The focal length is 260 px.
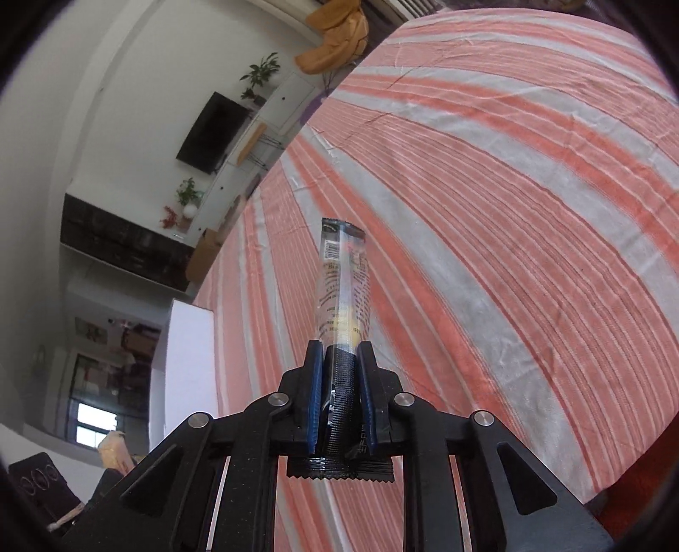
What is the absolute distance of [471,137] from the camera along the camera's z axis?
0.190 meters

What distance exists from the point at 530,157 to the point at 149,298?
5075 millimetres

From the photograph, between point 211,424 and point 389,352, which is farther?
point 389,352

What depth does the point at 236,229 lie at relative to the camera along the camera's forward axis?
627 millimetres

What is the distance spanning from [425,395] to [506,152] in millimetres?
197

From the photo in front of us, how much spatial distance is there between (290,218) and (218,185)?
2.703 meters

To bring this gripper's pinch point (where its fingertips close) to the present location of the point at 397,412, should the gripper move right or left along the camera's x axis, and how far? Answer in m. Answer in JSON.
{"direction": "right", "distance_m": 0.018}

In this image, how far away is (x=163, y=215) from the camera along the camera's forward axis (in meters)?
2.713

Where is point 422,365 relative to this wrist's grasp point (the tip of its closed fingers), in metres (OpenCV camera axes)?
(0.059, 0.022, 0.040)

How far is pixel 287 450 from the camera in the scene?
2.63 inches

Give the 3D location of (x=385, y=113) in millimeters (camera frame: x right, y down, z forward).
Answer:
(68, -232, 306)

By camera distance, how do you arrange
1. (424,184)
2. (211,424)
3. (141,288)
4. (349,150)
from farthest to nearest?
(141,288)
(349,150)
(424,184)
(211,424)

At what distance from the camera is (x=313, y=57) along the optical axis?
58.15 inches

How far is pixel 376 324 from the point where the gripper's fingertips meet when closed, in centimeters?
8.9

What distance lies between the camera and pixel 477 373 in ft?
0.452

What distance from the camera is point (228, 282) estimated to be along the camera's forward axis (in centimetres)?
53.1

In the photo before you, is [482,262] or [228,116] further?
[228,116]

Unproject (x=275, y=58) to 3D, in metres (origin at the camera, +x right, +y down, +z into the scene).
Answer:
(-0.615, -2.272, 1.908)

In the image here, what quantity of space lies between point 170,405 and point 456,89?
0.601 meters

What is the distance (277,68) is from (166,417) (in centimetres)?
292.4

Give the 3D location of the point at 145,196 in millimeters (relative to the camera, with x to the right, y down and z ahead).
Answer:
(-2321, -1036, 2463)

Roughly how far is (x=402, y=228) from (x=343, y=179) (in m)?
0.139

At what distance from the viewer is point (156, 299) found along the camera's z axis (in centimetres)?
392.6

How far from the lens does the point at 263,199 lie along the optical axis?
0.539 metres

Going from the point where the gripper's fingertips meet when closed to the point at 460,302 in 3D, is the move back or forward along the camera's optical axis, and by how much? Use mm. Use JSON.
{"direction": "forward", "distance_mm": 34}

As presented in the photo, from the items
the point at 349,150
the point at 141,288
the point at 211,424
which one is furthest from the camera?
the point at 141,288

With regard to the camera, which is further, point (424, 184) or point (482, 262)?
point (424, 184)
